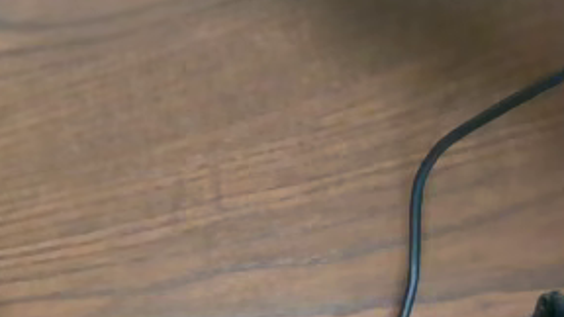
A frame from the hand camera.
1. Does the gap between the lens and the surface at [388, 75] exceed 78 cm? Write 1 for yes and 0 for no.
0
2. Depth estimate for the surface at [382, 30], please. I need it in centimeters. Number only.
34.4
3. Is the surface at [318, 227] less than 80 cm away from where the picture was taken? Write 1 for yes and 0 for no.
1
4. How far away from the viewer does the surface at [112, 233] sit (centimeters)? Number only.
34.3
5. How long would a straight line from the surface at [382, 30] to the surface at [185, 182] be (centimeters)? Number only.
13.2
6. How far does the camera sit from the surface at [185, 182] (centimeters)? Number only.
34.2
